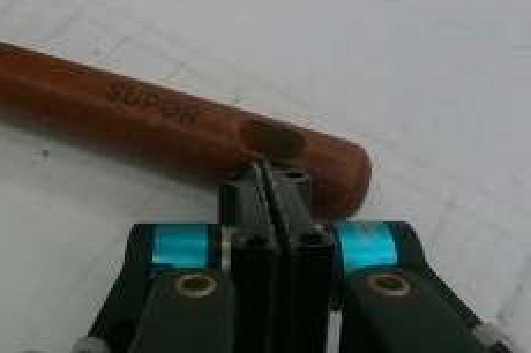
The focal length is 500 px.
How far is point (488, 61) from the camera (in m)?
0.139
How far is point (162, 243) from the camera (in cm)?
7.9
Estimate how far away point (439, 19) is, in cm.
14.8
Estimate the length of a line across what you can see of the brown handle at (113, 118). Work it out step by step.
Physical size ≈ 1.7 cm
Edge pixels: (104, 146), (126, 78)
Size in the image = √((126 - 104)² + (146 - 78)²) = 71 px
